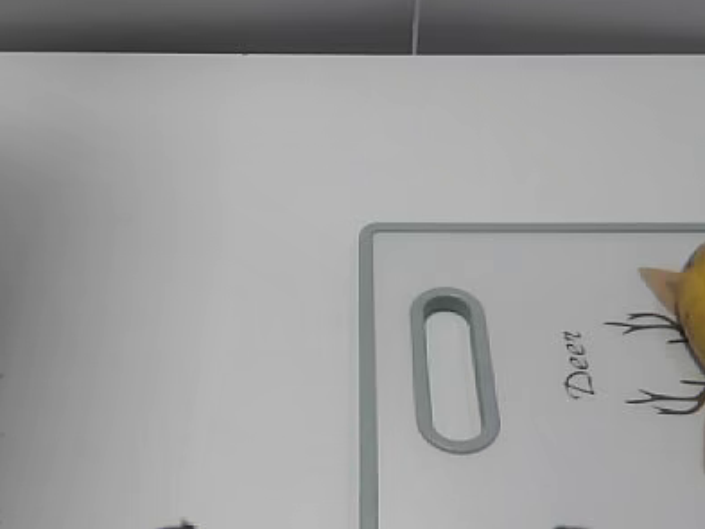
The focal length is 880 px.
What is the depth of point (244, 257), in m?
0.527
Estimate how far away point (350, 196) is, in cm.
56.4
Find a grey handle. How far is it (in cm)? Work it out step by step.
Position in the image: (435, 302)
Endpoints: (414, 376), (490, 365)
Apparent size = sqrt((490 - 414)^2 + (376 - 365)^2) = 77 px
Physical size: about 4.0 cm
Distance from the camera = focal length * physical size / apparent size = 880 * 4.0 / 77 = 45.7 cm
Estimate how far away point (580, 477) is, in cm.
41.4
